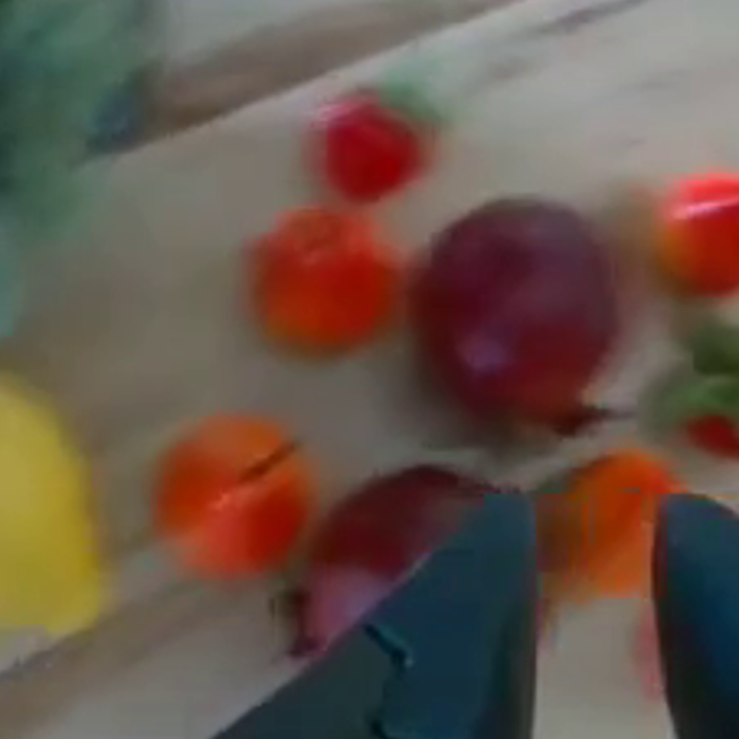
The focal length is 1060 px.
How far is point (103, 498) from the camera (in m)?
0.228
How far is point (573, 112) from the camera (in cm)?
27.8
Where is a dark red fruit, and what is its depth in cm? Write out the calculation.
Position in the image: (518, 295)
Endpoints: (498, 420), (535, 201)
Size in the image = sqrt((535 - 498)**2 + (420 - 201)**2) = 222 px
Actual size ~ 4.7 cm
Depth = focal length * actual size / size in the image = 1060 * 4.7 / 222 = 22.4 cm
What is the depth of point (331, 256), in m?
0.226
